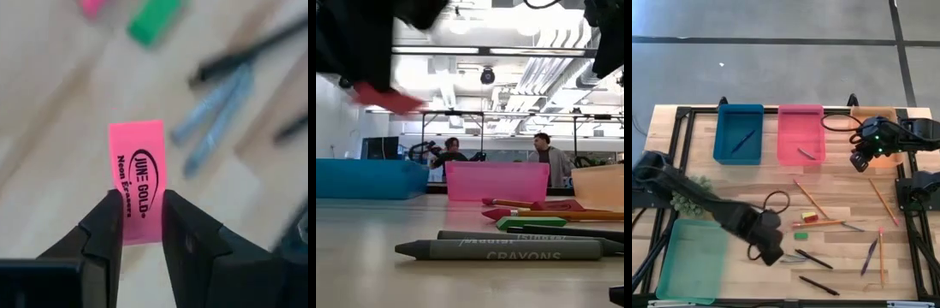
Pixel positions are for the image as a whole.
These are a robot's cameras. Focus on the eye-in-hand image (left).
Physically, the pink eraser at (137, 184) is about 4.5cm in length.
Side to side, the width of the pink eraser at (137, 184) is about 1.8cm.
